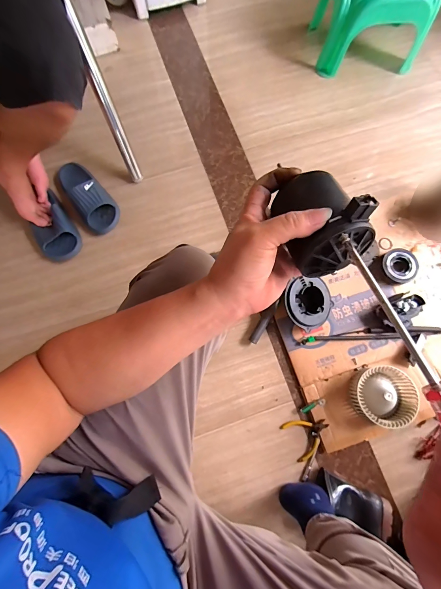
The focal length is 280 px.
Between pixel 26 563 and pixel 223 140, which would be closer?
pixel 26 563

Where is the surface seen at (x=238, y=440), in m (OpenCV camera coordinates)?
(0.047, 0.387, 0.744)

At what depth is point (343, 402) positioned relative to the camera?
2.473 feet

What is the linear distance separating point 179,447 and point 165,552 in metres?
0.112

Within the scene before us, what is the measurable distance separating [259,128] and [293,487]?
1.118 m

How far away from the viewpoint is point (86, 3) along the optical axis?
3.868 ft

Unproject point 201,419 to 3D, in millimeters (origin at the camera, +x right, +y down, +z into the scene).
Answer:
(-50, 334, 753)

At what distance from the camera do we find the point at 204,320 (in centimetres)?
26.6

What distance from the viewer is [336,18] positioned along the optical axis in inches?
37.35

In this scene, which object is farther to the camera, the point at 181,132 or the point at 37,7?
the point at 181,132

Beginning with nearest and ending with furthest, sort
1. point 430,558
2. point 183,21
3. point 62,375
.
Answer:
point 430,558 → point 62,375 → point 183,21

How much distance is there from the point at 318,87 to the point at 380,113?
24.8cm

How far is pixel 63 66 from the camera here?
0.497 meters

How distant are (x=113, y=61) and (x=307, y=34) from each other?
810mm

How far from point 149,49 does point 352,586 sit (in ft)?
5.518

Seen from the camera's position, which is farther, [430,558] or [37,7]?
[37,7]

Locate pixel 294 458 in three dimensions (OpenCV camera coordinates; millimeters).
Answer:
(194, 431, 740)

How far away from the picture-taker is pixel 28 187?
33.00 inches

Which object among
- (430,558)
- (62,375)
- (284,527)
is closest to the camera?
(430,558)

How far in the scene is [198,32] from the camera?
1.285 meters

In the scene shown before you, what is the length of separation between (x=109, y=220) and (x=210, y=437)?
0.724 meters

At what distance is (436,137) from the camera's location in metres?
1.012

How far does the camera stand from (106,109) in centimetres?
80.1
